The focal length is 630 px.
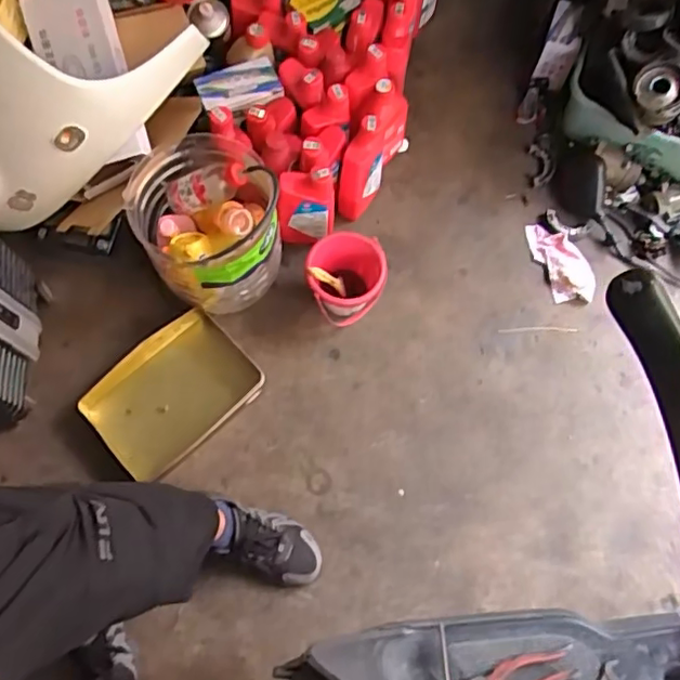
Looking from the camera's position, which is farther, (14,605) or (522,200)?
(522,200)

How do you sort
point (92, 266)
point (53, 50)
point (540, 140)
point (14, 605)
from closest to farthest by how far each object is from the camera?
point (14, 605)
point (53, 50)
point (92, 266)
point (540, 140)

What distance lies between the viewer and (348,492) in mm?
1221

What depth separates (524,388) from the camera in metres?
1.301

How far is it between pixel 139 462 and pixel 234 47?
875 millimetres

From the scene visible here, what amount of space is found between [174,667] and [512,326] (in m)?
0.931

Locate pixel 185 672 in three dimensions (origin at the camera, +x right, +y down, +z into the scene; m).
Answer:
(-0.273, 0.589, 1.114)

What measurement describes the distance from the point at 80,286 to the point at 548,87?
1.164 meters

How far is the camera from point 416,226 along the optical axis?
56.66 inches

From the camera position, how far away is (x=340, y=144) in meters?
1.289

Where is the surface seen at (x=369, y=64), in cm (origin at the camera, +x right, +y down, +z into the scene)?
(6.0, -55.4, 126.4)

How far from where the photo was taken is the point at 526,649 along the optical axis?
0.848m

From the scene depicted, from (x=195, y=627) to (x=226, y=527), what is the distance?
9.29 inches

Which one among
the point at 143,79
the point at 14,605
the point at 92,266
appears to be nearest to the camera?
the point at 14,605

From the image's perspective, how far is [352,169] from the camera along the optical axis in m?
1.269

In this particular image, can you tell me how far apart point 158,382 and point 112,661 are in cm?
50.1

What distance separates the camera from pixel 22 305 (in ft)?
3.891

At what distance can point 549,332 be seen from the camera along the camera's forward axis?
4.392ft

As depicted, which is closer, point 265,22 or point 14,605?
point 14,605

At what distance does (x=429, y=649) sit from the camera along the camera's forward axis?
860mm

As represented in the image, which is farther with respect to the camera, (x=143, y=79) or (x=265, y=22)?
(x=265, y=22)

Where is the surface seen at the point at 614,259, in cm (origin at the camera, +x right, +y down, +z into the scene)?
(59.2, -17.4, 135.8)

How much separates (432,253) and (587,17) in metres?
0.613
